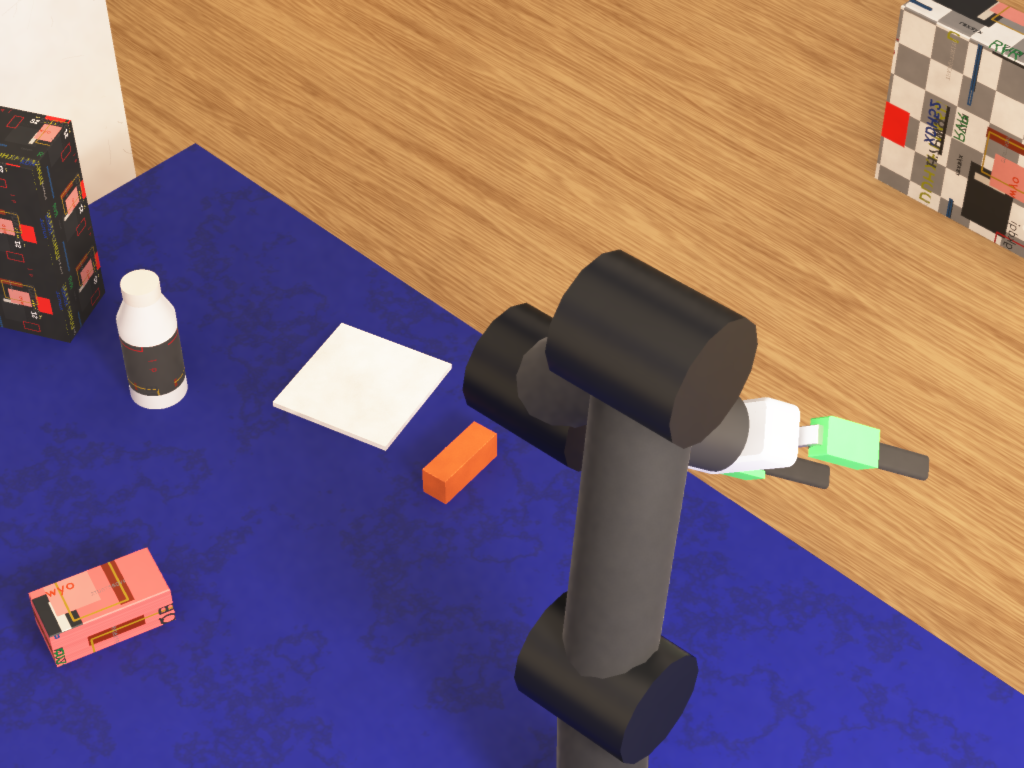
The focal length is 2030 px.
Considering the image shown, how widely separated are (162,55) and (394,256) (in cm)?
62.3

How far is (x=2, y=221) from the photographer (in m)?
1.62

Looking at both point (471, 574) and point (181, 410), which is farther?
point (181, 410)

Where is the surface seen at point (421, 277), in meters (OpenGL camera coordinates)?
(-0.127, 0.149, -2.840)

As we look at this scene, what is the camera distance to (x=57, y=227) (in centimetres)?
162.9

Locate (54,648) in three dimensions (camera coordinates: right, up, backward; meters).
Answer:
(-0.325, -0.188, -1.442)

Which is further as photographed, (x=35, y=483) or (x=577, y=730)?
(x=35, y=483)

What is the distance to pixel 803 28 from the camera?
3.26m

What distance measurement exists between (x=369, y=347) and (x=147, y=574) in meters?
0.31

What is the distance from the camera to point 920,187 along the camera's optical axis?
2927mm

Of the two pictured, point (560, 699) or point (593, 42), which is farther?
point (593, 42)

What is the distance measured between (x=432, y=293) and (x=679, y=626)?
4.557ft

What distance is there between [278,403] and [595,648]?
1.806 feet

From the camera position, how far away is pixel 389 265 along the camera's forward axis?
2.86 metres

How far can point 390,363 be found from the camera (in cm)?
167.1

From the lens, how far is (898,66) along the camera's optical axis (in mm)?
2834

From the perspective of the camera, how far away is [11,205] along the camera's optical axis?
160.2 centimetres
